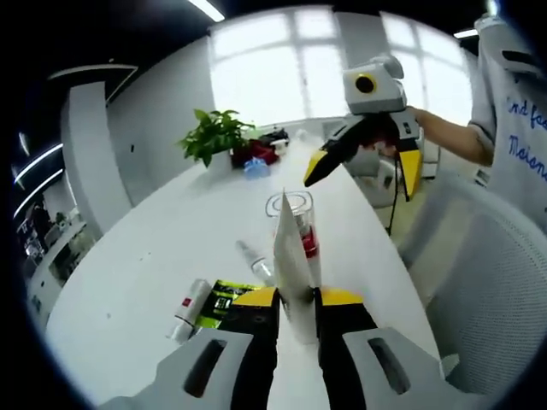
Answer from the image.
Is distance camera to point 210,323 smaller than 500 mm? Yes.
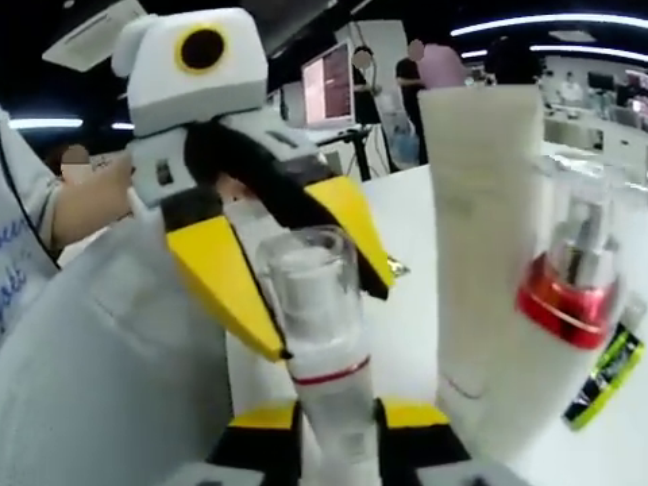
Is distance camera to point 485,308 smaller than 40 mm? No.
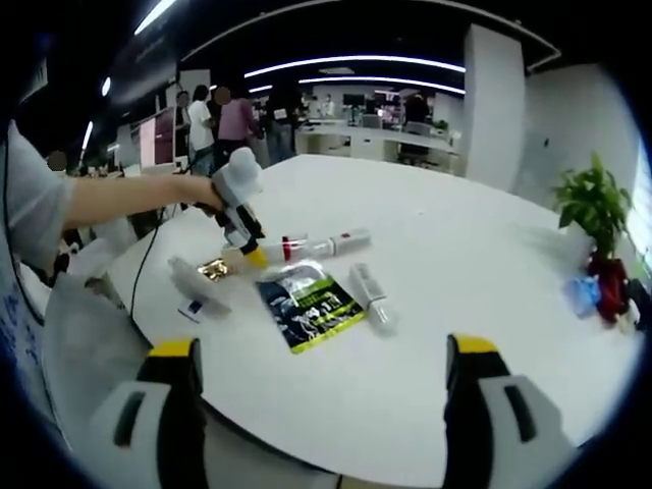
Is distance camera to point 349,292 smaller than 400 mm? Yes.
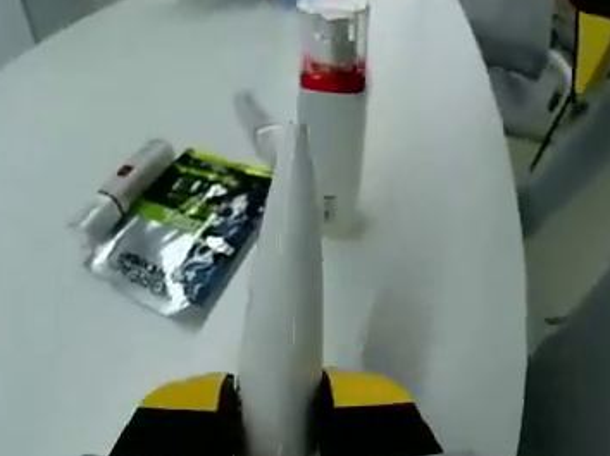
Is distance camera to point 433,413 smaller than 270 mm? Yes.
